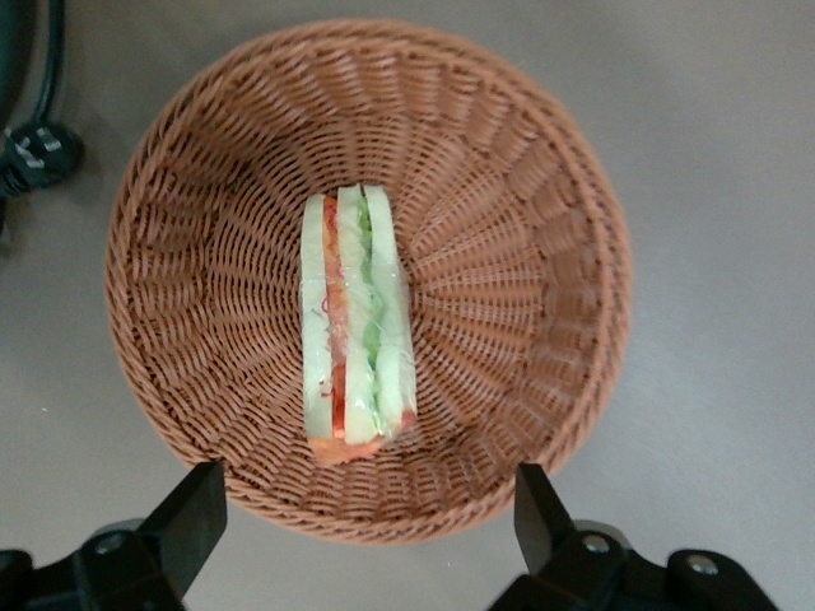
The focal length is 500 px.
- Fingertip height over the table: 16.9 centimetres
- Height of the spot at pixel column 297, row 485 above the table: 3.9 centimetres
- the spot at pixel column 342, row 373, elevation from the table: 9.0 centimetres
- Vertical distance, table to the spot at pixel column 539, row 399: 3.0 centimetres
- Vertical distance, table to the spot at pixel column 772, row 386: 0.0 centimetres
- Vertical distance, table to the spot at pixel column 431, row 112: 1.7 centimetres
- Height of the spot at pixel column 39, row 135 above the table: 2.3 centimetres
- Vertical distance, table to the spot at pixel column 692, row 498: 0.0 centimetres
